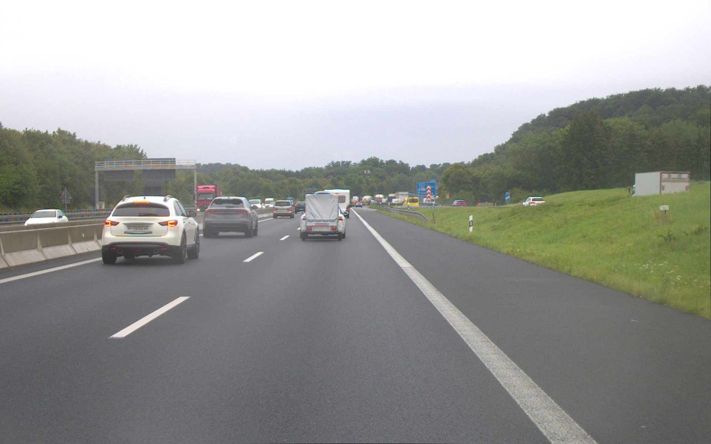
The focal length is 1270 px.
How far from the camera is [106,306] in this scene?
17349mm

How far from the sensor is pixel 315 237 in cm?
4841

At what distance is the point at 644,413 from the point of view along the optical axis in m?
8.98

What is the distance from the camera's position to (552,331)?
1502 cm

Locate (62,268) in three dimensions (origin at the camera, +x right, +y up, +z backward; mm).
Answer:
(-6262, -1083, -27356)

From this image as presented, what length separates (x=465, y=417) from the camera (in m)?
8.97

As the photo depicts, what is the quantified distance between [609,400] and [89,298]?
11114 mm

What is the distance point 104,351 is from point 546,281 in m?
12.9

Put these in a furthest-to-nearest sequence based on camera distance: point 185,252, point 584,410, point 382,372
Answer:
point 185,252
point 382,372
point 584,410

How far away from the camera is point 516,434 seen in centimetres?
826

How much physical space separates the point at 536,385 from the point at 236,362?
2.98 meters

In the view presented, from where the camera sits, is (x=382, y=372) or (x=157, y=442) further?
(x=382, y=372)

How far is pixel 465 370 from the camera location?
11428mm

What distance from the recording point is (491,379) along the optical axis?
424 inches

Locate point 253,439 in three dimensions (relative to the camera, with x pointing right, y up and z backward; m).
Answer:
(-0.63, -1.39, -7.99)

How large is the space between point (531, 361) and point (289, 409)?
3571 millimetres

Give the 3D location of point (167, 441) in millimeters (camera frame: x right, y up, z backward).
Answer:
(-1169, -1401, -7968)

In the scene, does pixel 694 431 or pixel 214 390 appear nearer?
pixel 694 431

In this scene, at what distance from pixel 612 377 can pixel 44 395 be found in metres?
4.77

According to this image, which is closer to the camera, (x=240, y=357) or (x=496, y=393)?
(x=496, y=393)

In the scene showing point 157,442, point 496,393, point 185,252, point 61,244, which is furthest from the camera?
point 61,244

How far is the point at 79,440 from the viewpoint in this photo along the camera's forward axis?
26.2 feet

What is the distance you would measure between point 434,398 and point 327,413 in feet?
3.49
